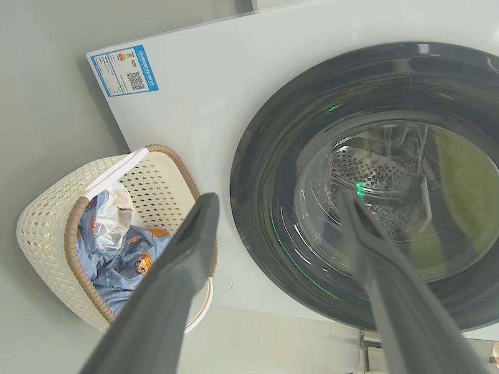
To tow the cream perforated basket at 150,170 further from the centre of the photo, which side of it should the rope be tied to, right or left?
Left
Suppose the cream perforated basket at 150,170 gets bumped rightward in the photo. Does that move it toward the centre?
Yes
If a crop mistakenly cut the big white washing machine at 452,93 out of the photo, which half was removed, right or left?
Right
